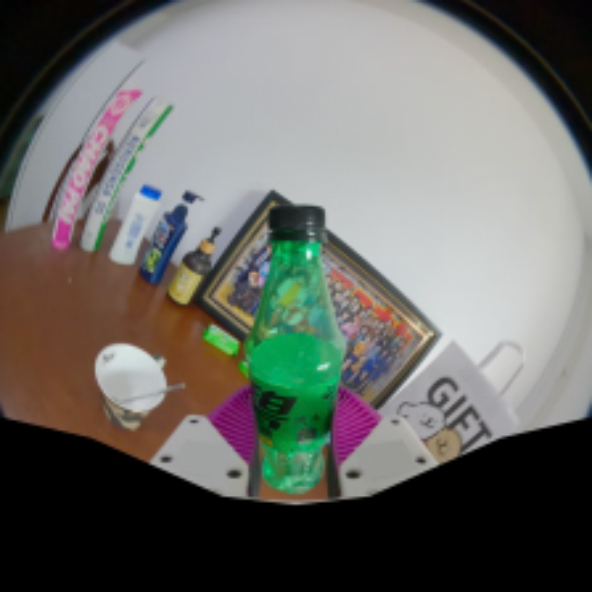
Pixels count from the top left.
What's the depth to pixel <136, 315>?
38.6 cm
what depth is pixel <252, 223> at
54.3 cm
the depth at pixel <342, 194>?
57.0 cm
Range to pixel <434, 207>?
54.6 cm
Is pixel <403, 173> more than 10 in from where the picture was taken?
yes
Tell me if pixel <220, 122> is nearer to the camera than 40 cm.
no
